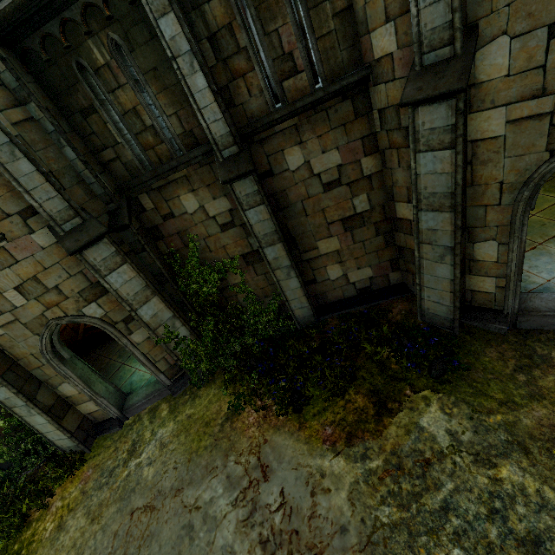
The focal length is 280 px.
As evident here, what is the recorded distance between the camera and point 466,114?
16.0 feet

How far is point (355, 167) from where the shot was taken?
22.7 ft

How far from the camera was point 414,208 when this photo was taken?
5.93m

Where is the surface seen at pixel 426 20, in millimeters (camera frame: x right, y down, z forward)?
(2303, -3981, 4297)

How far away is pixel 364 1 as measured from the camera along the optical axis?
511 cm

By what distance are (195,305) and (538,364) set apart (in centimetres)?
885

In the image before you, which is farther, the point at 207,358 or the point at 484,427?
the point at 207,358

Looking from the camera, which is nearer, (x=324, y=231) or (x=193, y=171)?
(x=193, y=171)

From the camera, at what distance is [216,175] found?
7.23m

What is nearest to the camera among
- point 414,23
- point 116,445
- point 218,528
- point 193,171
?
point 414,23

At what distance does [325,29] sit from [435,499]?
8.98 meters

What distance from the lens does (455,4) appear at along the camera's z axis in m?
3.96

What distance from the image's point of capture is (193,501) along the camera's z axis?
6.26 metres

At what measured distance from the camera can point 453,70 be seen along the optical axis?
431cm

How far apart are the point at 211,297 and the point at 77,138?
5.31 m

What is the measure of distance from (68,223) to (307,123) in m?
6.18

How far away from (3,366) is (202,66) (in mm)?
8964

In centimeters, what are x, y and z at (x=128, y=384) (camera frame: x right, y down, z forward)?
(-563, 406, 1051)

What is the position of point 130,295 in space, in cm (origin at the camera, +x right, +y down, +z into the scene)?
(-396, 48, 748)

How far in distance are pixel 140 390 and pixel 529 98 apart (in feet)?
39.8

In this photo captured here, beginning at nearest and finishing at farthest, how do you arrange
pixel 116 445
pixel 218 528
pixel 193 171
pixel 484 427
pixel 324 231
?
pixel 484 427 < pixel 218 528 < pixel 193 171 < pixel 324 231 < pixel 116 445

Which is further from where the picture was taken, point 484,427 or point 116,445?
point 116,445

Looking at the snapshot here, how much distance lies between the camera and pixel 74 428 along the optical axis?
8.52 metres
